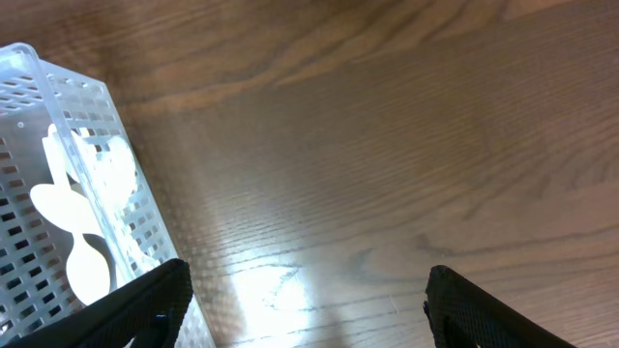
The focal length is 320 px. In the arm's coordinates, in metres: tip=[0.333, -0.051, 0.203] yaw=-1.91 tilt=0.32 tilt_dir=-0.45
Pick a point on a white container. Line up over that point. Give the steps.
White container: at (50, 96)
Where the gripper would land: (299, 185)
Offset right in the picture ≈ -0.172 m
Offset up in the picture ≈ 0.074 m
Picture right, in the arm's axes = (cos(yaw), sin(yaw)) = (cos(-1.91), sin(-1.91)) = (-0.333, -0.943)
Picture up, in the arm's axes = (-sin(yaw), cos(yaw)) = (0.943, -0.333)
Move = offset right · picture right + offset up · picture up = -0.172 · (-0.333, -0.943) + 0.074 · (0.943, -0.333) = (0.127, 0.138) m
Goal = tip + move = (0.333, -0.051) + (0.127, 0.138) = (0.460, 0.087) m
Distance to move = √(0.127² + 0.138²) = 0.188 m
Lined up before moving (within 0.02 m)? 0.188 ≥ 0.02, so no
